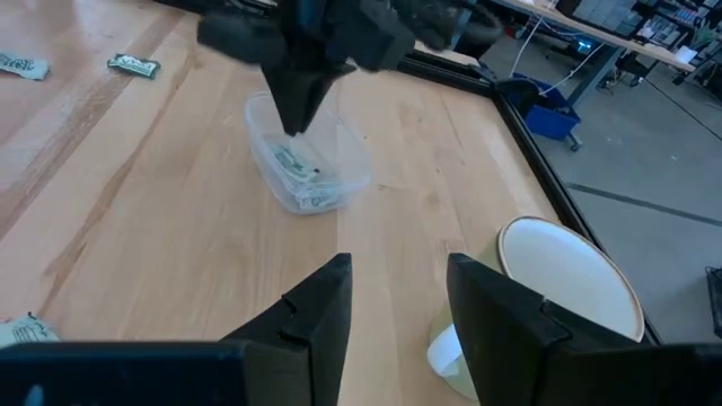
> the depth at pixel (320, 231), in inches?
13 inches
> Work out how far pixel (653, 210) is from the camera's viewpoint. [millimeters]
2485 millimeters
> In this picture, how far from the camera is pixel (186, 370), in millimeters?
35 millimeters
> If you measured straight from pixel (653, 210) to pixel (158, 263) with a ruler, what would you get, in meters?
3.09 meters
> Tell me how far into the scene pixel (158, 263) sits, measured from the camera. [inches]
10 inches
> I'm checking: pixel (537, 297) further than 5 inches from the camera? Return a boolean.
false
